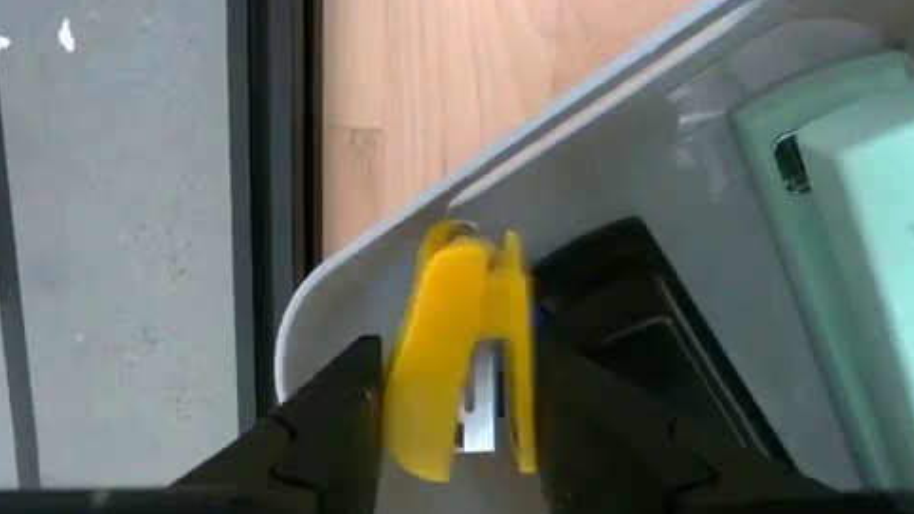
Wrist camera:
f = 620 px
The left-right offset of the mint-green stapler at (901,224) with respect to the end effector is seven centimetres right.
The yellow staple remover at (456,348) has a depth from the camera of nine centimetres.
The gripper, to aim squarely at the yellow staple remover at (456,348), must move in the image up.
